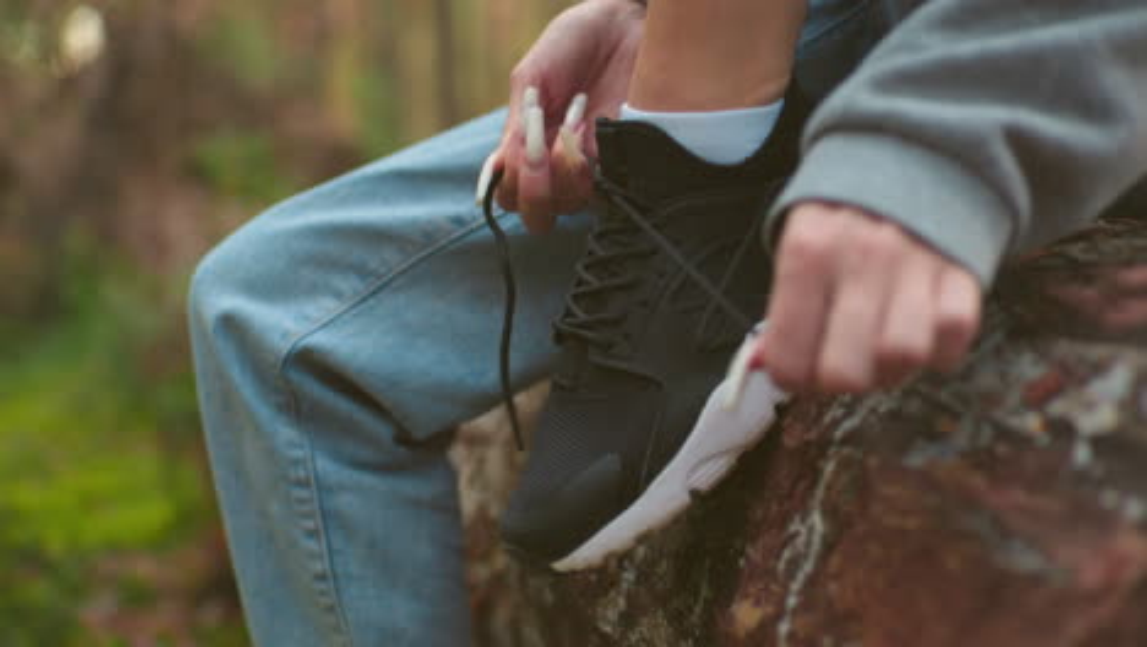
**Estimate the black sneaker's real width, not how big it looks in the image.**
0.113 metres.

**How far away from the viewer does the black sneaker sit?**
0.759 metres.

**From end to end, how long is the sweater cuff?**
0.084 metres.

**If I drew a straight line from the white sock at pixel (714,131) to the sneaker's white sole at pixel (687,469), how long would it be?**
0.162 metres.

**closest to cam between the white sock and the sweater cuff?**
The sweater cuff.

